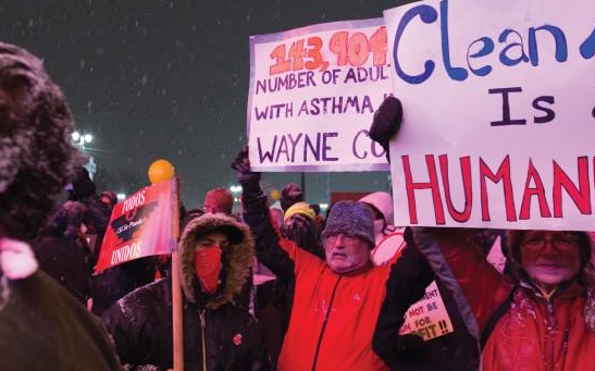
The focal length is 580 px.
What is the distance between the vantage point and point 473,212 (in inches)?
100

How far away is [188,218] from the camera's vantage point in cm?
400

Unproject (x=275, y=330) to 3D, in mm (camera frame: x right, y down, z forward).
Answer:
(-232, 1482, 5871)

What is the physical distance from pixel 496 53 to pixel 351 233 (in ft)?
4.71

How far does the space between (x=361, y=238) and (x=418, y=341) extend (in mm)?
691

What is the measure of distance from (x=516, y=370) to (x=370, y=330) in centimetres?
105

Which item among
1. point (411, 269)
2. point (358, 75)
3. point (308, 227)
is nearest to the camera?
point (411, 269)

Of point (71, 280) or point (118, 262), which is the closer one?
point (118, 262)

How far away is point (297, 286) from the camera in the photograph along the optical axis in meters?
3.74

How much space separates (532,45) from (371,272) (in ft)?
5.56

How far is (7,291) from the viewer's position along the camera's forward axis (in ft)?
3.65

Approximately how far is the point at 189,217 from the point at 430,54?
83.5 inches

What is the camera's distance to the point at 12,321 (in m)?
1.08

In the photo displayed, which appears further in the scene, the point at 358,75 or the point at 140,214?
the point at 358,75

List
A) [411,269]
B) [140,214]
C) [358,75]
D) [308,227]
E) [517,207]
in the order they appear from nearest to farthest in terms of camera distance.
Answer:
[517,207] < [411,269] < [140,214] < [358,75] < [308,227]

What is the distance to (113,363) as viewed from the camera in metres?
1.52

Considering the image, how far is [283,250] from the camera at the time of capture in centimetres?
394

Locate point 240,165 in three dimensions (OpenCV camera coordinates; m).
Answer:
(-0.42, -0.14, 4.24)

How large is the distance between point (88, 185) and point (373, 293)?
3.63 metres

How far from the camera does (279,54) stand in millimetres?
4819

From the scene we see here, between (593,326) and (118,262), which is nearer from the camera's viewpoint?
(593,326)

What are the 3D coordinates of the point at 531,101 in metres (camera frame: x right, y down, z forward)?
(0.97, -0.35, 2.49)

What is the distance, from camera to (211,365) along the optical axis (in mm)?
3053
